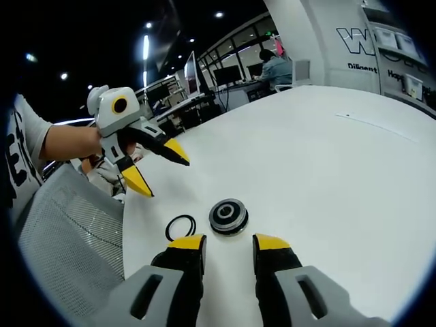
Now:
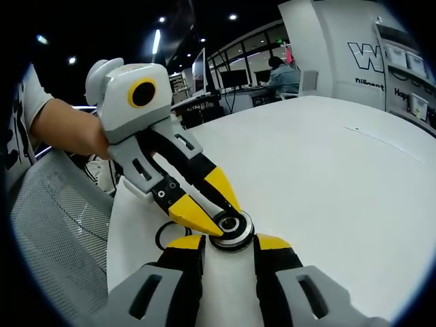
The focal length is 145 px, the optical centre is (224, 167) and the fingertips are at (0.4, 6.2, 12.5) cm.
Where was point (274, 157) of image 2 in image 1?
[267, 150]
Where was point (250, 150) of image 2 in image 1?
[245, 146]
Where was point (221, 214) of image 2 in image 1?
[218, 204]
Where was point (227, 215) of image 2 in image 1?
[223, 204]
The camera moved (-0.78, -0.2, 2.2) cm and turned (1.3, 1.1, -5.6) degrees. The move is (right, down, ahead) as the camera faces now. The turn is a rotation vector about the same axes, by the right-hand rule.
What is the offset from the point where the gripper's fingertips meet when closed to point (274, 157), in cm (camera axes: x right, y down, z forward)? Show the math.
In image 1: (267, 150)
Lens distortion: small
With the camera's turn undone = (267, 150) rotated by (-1.3, -1.1, 5.6) degrees = (265, 158)
Parallax in x = 265 - 274 = -9 px, too small to triangulate
Depth by eye ~ 23.6 cm
Right of the camera ~ 8.5 cm
Down from the camera ~ -1.6 cm
From the fingertips = (right, down, depth) - fingertips = (8.5, -1.6, 23.6) - (0.4, 6.2, 12.5) = (8.1, -7.8, 11.1) cm
Between the fingers? no
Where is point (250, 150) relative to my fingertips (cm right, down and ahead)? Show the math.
In image 1: (245, 146)
Lens distortion: small
With the camera's turn undone = (245, 146) rotated by (-1.3, -1.1, 5.6) degrees = (244, 151)
Parallax in x = 244 - 250 = -6 px, too small to triangulate
Depth by eye ~ 27.5 cm
Right of the camera = (x - centre x) * depth / focal length = (250 - 224) * 27.5 / 145 = 4.9 cm
Down from the camera = (y - centre y) * depth / focal length = (150 - 167) * 27.5 / 145 = -3.2 cm
From the fingertips = (right, down, depth) - fingertips = (4.9, -3.2, 27.5) - (0.4, 6.2, 12.5) = (4.5, -9.4, 15.0) cm
Between the fingers? no
